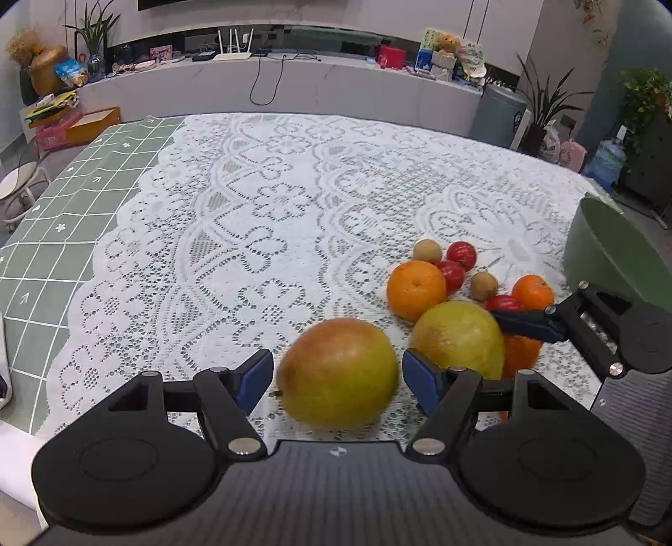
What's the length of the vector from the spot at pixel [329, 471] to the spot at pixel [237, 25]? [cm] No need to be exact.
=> The distance of the spot at pixel [329, 471] from the spot at pixel [237, 25] is about 199 centimeters.
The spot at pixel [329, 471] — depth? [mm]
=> Looking through the camera, the spot at pixel [329, 471] is about 53 millimeters away.
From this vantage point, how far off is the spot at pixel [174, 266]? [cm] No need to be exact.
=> The spot at pixel [174, 266] is at a depth of 25 centimeters.
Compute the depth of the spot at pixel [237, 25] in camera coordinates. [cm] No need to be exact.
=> In camera coordinates, the spot at pixel [237, 25] has a depth of 126 centimeters.
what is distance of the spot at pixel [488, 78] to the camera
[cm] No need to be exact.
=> The spot at pixel [488, 78] appears at a camera distance of 154 centimeters.
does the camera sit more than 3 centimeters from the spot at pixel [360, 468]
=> Yes.
